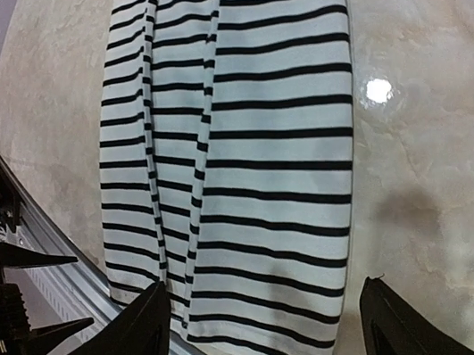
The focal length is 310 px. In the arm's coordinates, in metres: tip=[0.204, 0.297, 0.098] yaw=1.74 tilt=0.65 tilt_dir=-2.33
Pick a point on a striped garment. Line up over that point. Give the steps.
Striped garment: pixel (226, 126)
Going straight down, the gripper lands at: (324, 241)
Error right in the picture ~ -0.063 m
Error up in the picture ~ 0.072 m
Picture right, in the arm's axes = (cos(yaw), sin(yaw)) = (cos(1.74), sin(1.74)) = (-0.168, 0.986)
Picture up, in the arm's axes = (-sin(yaw), cos(yaw)) = (-0.986, -0.168)
Move = error right * picture right + error up * picture up = -0.063 * (-0.168, 0.986) + 0.072 * (-0.986, -0.168) = (-0.060, -0.074) m
Target = tip + move = (0.204, 0.297) + (-0.060, -0.074) = (0.144, 0.223) m
Distance to move = sqrt((-0.060)**2 + (-0.074)**2) = 0.095 m
Lined up already (within 0.02 m)? 0.095 >= 0.02, so no
